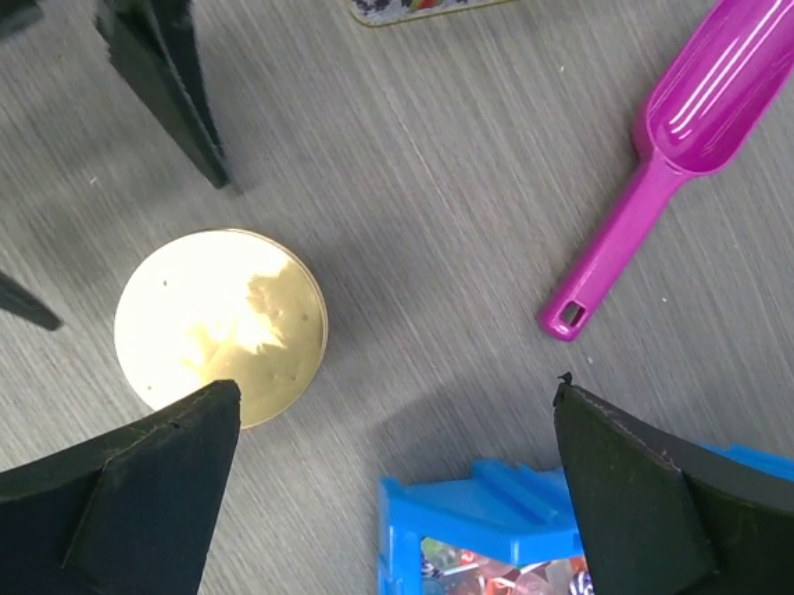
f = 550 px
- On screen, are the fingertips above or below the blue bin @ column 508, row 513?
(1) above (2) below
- 1
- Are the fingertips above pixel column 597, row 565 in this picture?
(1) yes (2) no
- 1
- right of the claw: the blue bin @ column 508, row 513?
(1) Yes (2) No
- 1
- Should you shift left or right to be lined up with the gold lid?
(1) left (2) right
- 1
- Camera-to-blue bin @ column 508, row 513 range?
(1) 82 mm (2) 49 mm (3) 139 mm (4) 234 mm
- 4
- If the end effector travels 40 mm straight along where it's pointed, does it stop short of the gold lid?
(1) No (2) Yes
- 2
